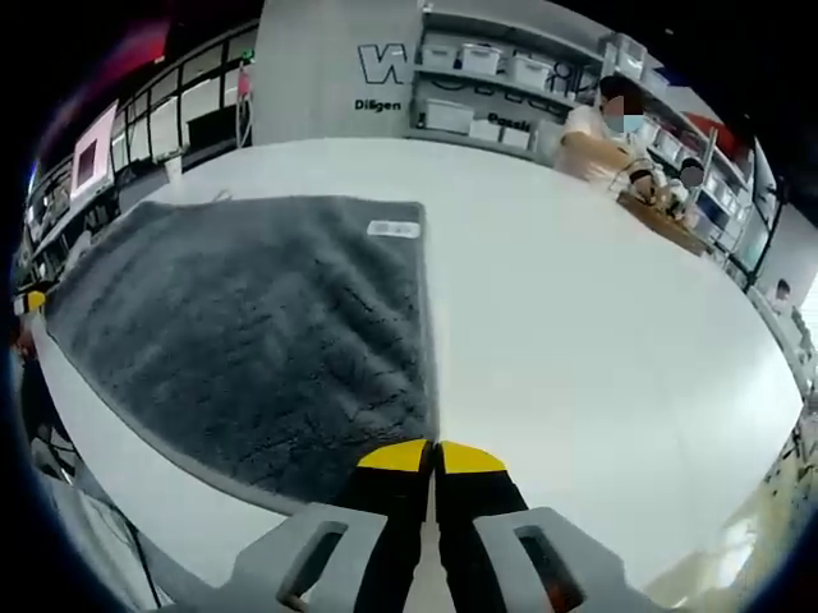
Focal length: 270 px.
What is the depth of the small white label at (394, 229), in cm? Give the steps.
Real span ≈ 5.3 cm
Endpoints: (368, 227), (419, 231)
Span in pixels = sqrt((419 - 368)^2 + (231 - 227)^2) = 51 px
Distance from the camera = focal length * real span / span in pixels = 270 * 5.3 / 51 = 28.1 cm
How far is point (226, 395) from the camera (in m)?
0.119
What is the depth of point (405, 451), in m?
0.095
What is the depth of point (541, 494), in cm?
10.6
